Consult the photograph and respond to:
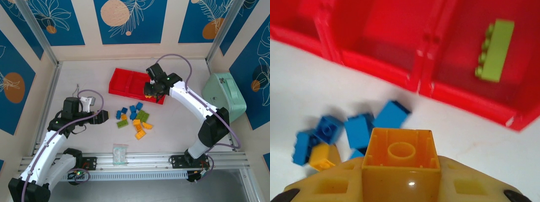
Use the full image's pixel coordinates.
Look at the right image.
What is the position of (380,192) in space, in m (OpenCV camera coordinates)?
(-0.010, 0.037, 0.078)

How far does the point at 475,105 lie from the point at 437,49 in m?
0.076

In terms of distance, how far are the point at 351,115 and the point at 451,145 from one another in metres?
0.149

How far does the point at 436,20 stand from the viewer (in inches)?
7.19

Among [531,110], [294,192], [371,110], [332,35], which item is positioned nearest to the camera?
[294,192]

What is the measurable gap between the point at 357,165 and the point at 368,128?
17.2cm

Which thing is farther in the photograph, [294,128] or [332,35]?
[294,128]

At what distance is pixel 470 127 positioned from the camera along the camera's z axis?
0.835ft

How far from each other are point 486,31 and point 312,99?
268 mm

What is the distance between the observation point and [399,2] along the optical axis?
0.266m

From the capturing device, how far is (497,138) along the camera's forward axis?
24.8 cm

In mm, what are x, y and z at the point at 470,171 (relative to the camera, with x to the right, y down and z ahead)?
(25, 27, 76)

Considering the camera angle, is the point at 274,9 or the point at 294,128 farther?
the point at 294,128

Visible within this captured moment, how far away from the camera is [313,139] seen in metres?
0.285

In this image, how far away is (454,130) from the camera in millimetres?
259

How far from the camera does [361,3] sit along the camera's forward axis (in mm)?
250

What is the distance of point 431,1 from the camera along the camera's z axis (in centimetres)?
25.7
